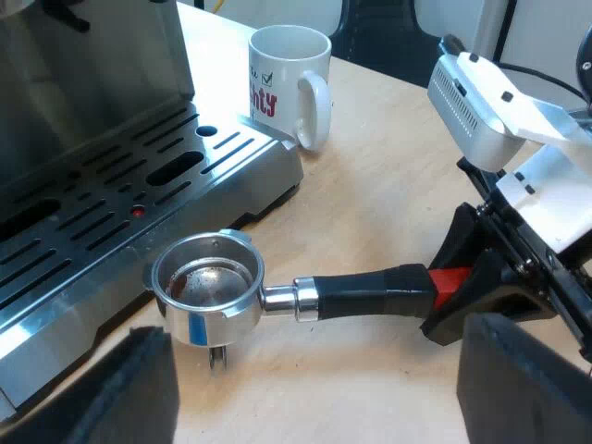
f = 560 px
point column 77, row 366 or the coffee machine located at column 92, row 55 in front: Point column 77, row 366.
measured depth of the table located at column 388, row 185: 21.4 in.
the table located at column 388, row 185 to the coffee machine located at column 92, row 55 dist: 11.1 in.
